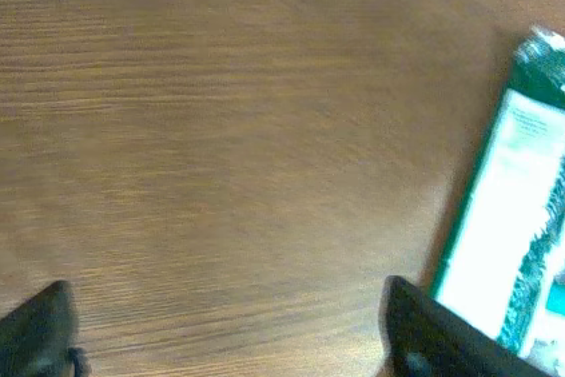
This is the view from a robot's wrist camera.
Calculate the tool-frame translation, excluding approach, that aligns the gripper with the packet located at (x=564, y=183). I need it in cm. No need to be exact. 24 centimeters right, then 9 centimeters down
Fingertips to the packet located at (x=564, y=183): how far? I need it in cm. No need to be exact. 33 centimeters
